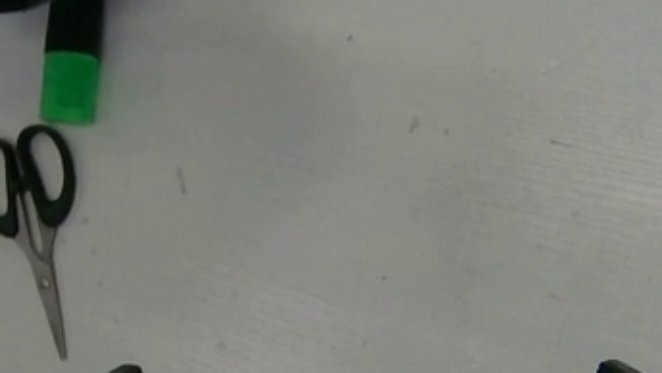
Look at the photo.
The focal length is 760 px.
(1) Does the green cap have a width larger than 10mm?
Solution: Yes
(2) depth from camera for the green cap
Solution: 357mm
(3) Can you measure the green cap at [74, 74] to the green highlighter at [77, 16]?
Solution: 27mm
